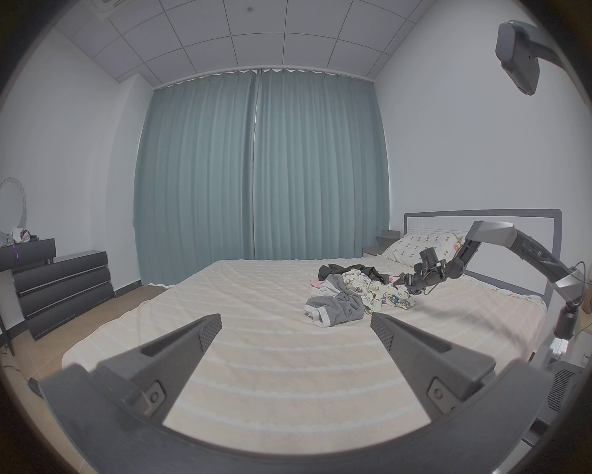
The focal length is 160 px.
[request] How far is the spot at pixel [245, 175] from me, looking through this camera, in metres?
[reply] 1.6 m
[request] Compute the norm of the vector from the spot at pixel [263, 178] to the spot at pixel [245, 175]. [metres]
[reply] 0.2 m
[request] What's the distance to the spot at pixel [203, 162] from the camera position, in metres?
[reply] 1.6 m
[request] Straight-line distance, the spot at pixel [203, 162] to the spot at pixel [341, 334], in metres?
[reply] 2.0 m
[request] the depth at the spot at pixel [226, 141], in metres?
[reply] 1.6 m
